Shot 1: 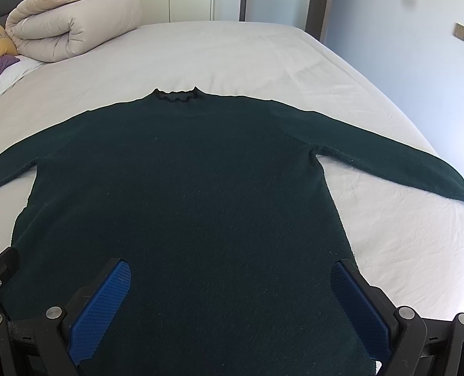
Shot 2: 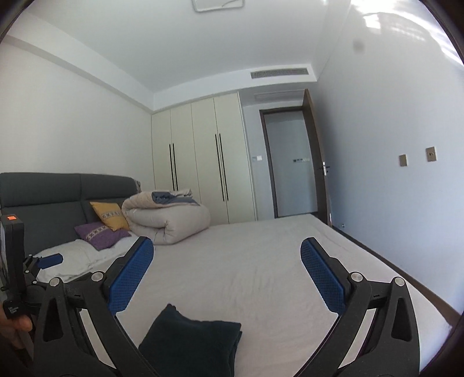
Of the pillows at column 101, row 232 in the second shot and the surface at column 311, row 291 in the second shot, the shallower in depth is the surface at column 311, row 291 in the second shot.
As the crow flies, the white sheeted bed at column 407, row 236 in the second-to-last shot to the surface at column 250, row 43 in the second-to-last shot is 107.8 centimetres.
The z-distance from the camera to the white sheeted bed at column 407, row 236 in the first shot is 30.0 centimetres.
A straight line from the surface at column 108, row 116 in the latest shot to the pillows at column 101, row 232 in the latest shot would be 170.2 centimetres long.
